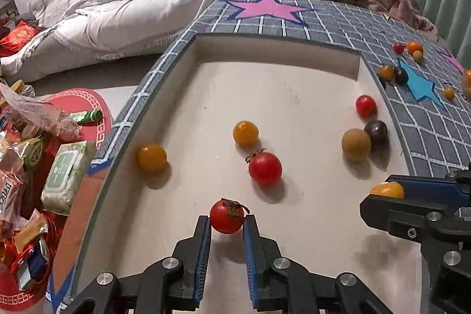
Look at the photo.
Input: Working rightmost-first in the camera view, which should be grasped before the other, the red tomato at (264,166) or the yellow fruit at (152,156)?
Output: the red tomato
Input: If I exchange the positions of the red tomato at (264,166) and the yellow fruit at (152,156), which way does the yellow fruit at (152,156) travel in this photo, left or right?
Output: right
